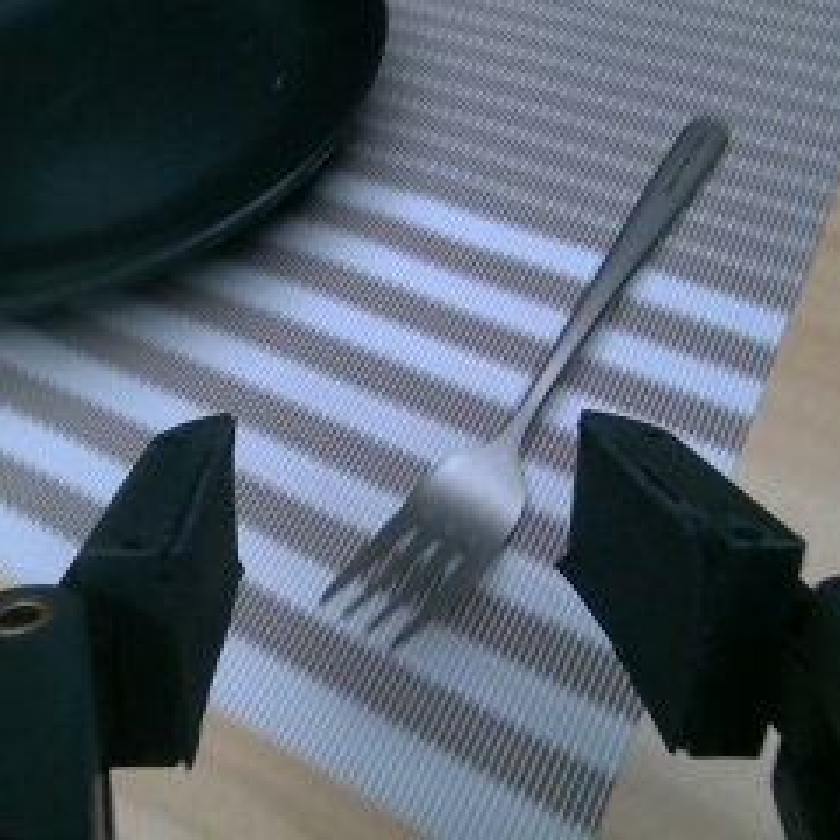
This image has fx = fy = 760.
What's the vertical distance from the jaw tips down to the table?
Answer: 6.4 cm
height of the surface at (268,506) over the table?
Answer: 0.0 cm
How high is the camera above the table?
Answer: 16.6 cm
